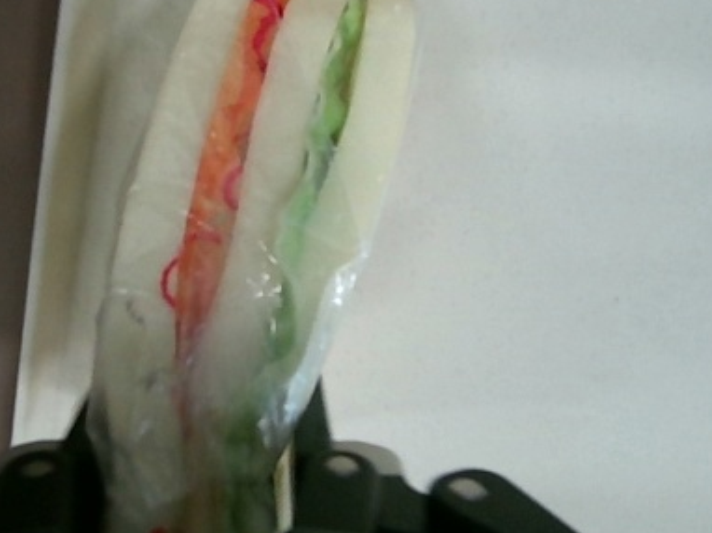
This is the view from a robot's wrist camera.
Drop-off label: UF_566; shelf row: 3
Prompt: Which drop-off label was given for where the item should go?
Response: It's UF_566.

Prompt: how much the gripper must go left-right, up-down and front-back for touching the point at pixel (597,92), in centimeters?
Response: 10.3 centimeters right, 6.9 centimeters up and 4.5 centimeters forward

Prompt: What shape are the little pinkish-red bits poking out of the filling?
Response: They are thin, curved strands, some bent into loops.

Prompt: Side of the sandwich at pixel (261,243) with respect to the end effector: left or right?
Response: Right

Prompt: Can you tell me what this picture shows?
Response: A black gripper is at a clear-wrapped item with white layers and orange and green fillings, like a sandwich, over a plain whitish surface.

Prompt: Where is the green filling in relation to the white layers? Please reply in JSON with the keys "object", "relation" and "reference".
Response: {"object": "green filling", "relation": "between", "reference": "white layers"}

